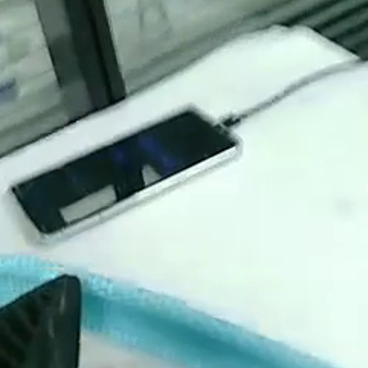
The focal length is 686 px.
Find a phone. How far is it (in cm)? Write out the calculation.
Location: (128, 170)
Edge pixels: (24, 214), (224, 126)
Span in pixels = √((224 − 24)² + (214 − 126)²) = 219 px
Real span ≈ 16.4 cm
Distance from the camera = focal length × real span ÷ span in pixels = 686 × 16.4 ÷ 219 = 51.4 cm
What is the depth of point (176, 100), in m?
0.577
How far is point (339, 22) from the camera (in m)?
0.739
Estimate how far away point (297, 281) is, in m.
0.399
